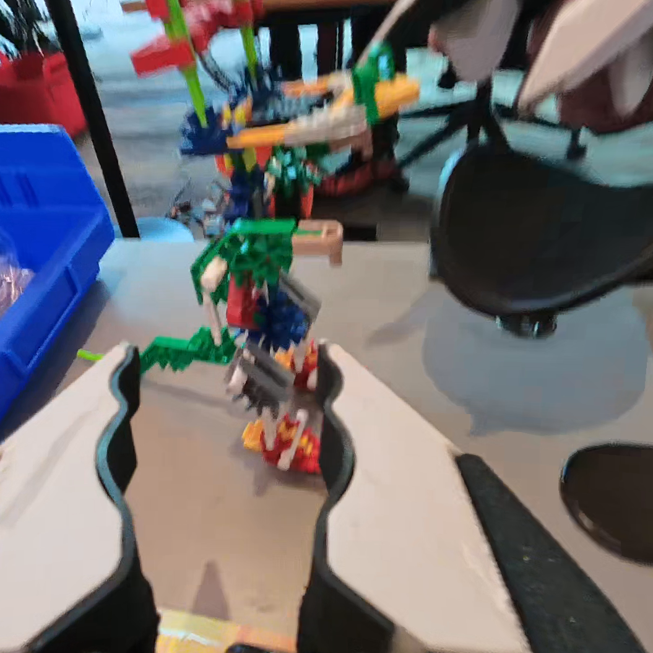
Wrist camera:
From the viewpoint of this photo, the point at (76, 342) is 32 cm away.
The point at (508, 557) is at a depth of 8 cm.
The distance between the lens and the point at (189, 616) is 19 cm.
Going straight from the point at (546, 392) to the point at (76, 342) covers 29 cm.
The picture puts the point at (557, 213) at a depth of 28 cm.
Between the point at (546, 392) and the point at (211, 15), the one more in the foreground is the point at (211, 15).
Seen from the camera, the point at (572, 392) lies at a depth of 30 cm.
